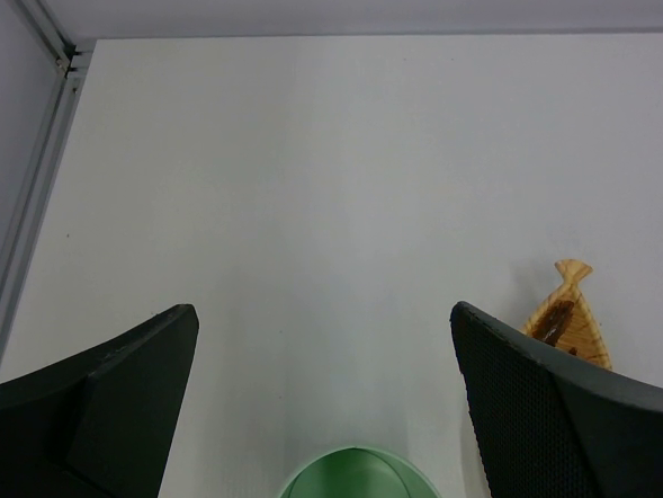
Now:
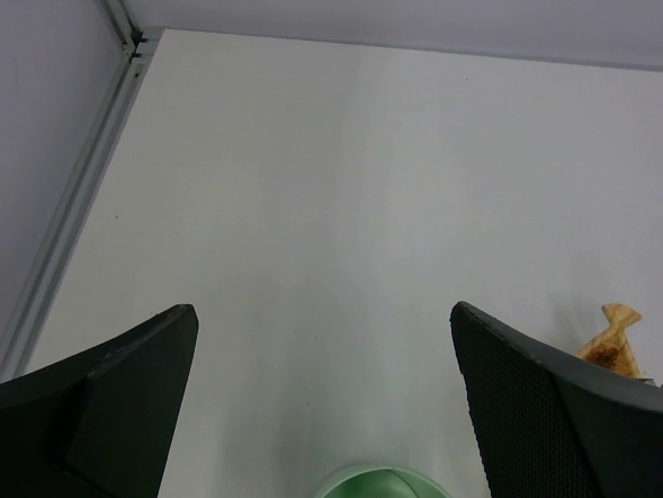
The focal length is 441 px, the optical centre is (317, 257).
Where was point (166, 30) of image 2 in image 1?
[98, 41]
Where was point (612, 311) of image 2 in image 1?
[565, 267]
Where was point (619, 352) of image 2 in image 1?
[575, 304]
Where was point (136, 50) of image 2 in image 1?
[71, 64]
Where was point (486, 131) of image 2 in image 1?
[429, 107]
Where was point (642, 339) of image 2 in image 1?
[596, 291]
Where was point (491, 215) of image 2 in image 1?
[441, 189]
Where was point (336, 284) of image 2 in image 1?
[296, 274]
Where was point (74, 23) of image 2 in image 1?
[0, 41]
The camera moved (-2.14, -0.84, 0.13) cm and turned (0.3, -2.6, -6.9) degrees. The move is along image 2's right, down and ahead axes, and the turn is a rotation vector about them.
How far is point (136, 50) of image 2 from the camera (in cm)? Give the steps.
Match in image 1: (71, 64)
Lens distortion: small
Without the rotation = (71, 64) rotated by (-0.3, 2.6, 6.9) degrees = (121, 45)
Parallax in x = 121 - 136 = -15 px
Pixels from centre = 121 - 317 = -196 px
Depth = (focal length * move right - pixels from centre * move ahead) / parallax = (441 * (-2.14) - (-196) * 0.13) / (-15) = (-943.74 - (-25.48)) / (-15) = -918.26 / (-15) = 61.2 cm
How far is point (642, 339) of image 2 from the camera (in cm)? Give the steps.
Match in image 1: (596, 291)
Lens distortion: small
Without the rotation = (596, 291) rotated by (-0.3, 2.6, 6.9) degrees = (618, 330)
Parallax in x = 618 - 642 = -24 px
Pixels from centre = 618 - 317 = 301 px
Depth = (focal length * move right - pixels from centre * move ahead) / parallax = (441 * (-2.14) - 301 * 0.13) / (-24) = (-943.74 - 39.13) / (-24) = -982.87 / (-24) = 41.0 cm
